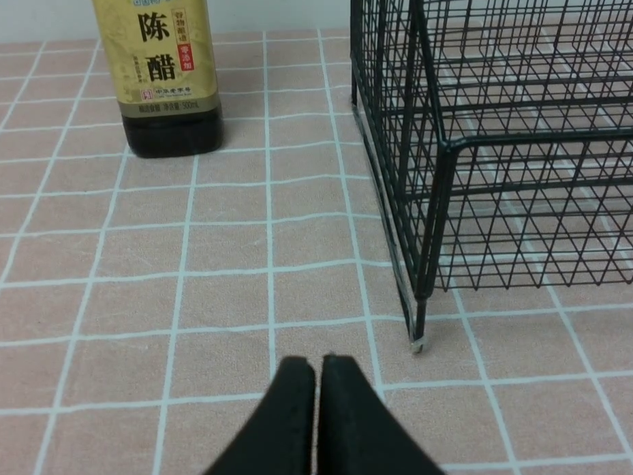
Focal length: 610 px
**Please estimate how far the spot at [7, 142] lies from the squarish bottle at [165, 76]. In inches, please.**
~5.2 in

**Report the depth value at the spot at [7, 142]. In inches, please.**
~15.9 in

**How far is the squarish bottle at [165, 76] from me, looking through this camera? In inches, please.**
~13.9 in

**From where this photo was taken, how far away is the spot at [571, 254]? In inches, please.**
~12.3 in

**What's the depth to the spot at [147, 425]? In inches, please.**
~9.4 in

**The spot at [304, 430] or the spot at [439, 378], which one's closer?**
the spot at [304, 430]

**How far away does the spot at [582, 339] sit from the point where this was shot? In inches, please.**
~10.7 in

